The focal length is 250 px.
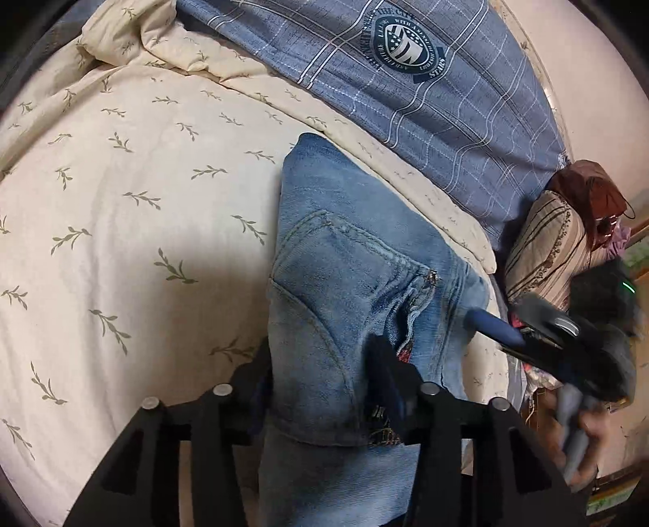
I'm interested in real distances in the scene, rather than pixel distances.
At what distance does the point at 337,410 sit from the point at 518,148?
621 millimetres

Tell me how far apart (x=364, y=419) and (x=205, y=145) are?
20.8 centimetres

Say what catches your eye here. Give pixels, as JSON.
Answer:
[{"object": "round badge", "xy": [405, 44]}, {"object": "striped cushion", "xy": [539, 247]}]

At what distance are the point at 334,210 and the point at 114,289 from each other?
12.5cm

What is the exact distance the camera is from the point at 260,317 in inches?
5.55

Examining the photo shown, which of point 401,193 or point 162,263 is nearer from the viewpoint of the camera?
point 162,263

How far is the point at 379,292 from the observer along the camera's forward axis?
125 mm

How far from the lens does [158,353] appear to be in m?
0.100

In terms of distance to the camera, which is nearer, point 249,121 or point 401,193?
point 249,121

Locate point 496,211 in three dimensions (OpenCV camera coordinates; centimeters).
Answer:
(42.8, -16.7, 49.1)

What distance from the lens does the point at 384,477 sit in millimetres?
87

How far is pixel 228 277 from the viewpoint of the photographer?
13.7 centimetres

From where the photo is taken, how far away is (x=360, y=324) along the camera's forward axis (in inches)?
4.38

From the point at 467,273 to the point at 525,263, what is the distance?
0.490 meters

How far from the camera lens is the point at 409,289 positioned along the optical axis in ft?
0.463

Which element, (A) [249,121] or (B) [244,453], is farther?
(A) [249,121]

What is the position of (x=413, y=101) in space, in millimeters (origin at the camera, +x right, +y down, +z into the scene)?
(146, -287, 309)

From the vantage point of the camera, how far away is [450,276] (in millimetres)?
173
